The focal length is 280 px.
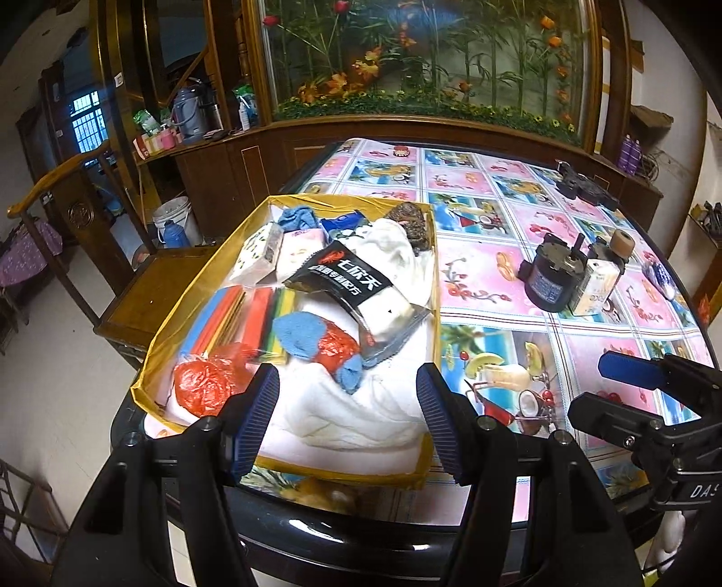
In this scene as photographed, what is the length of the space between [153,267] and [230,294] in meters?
0.810

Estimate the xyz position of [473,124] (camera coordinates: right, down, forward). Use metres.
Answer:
(0.596, -0.815, 1.035)

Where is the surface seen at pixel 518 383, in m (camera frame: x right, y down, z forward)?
(0.143, 0.072, 0.194)

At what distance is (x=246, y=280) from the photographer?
277 mm

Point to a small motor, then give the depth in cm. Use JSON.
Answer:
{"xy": [548, 279], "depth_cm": 22.5}

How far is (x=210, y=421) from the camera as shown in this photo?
2.84 inches

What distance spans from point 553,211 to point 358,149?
45.9 centimetres

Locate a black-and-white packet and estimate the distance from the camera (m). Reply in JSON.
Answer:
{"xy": [356, 284], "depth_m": 0.224}

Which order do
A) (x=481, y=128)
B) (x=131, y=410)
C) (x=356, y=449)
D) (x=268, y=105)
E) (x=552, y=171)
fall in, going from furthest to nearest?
(x=268, y=105) → (x=481, y=128) → (x=552, y=171) → (x=131, y=410) → (x=356, y=449)

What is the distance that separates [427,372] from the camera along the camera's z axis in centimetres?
10.4

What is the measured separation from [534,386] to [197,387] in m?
0.267

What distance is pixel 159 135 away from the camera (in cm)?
125.0

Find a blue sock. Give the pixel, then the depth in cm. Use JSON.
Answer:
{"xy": [298, 334], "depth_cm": 20.4}

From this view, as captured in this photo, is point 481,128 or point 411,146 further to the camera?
point 481,128

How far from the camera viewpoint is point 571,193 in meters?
0.438

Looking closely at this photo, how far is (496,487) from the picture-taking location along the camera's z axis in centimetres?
4.7

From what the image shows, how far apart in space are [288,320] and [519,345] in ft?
0.676

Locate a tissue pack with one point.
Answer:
(595, 288)

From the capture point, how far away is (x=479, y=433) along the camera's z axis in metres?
0.069

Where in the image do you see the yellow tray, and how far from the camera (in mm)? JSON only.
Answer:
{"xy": [432, 253], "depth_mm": 255}

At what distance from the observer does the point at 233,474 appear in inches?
2.36

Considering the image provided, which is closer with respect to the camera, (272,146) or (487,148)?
(487,148)

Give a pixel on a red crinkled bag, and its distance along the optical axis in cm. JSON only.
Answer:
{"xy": [203, 388], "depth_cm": 17.5}
